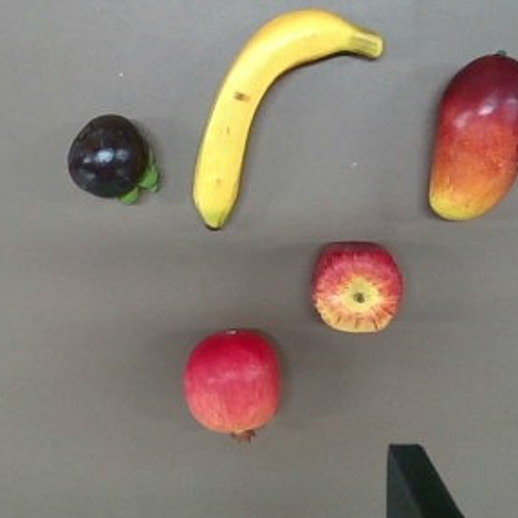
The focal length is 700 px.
Where in the image do you see a pomegranate, and how far from the camera (in millimeters)? -> (233, 381), 516 millimetres
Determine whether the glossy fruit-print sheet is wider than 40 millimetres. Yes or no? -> Not visible
